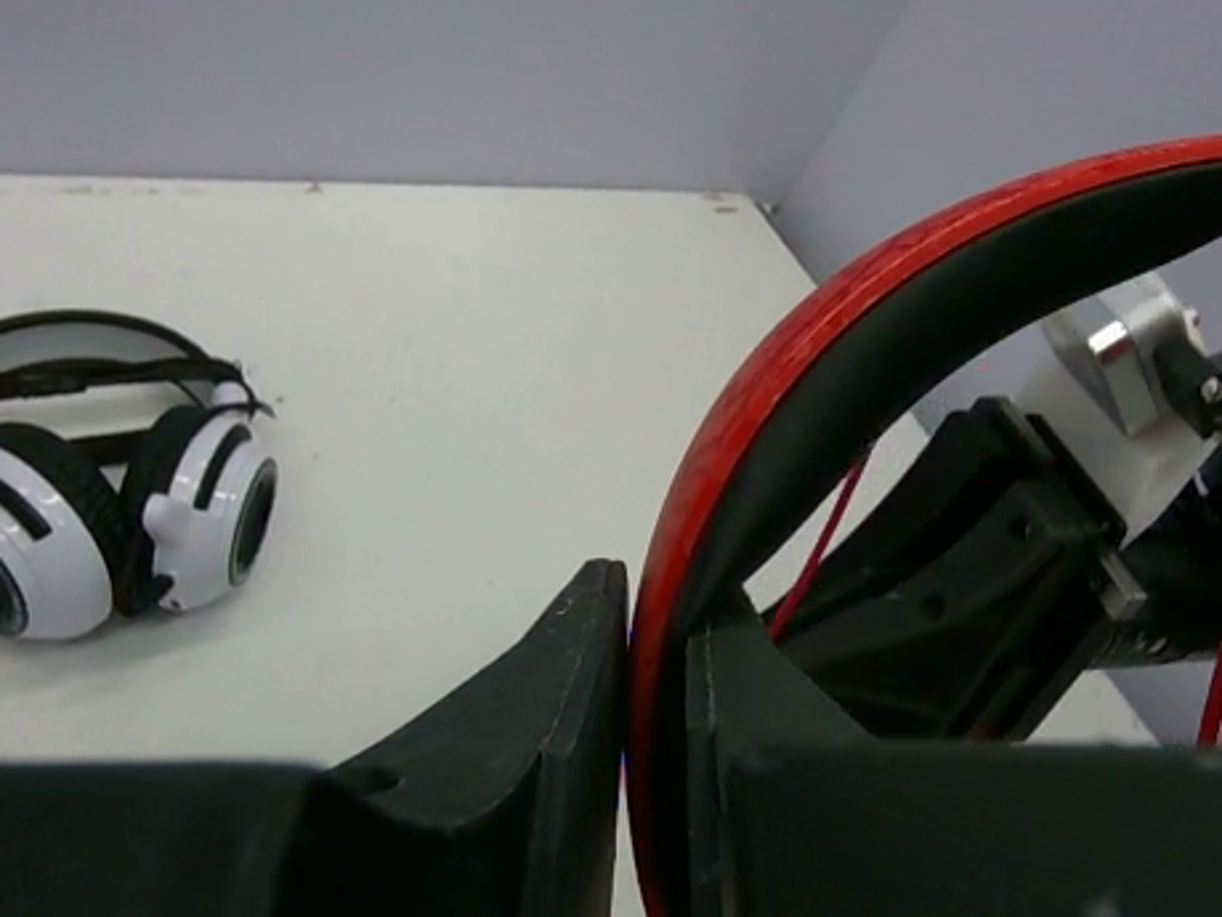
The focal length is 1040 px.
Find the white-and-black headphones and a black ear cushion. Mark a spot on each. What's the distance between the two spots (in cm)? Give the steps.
White-and-black headphones: pixel (27, 535), depth ≈ 42.3 cm
Black ear cushion: pixel (73, 477), depth ≈ 43.7 cm
Offset across the image ≈ 2.6 cm
Depth offset = 43.7 − 42.3 = 1.4 cm
Straight-line distance = √(offset across the image² + depth offset²) = √(2.6² + 1.4²) = 3.0 cm
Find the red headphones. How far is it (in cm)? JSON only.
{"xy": [984, 269], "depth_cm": 12.0}
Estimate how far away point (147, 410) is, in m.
0.549
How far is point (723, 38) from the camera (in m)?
0.870
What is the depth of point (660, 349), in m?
0.821
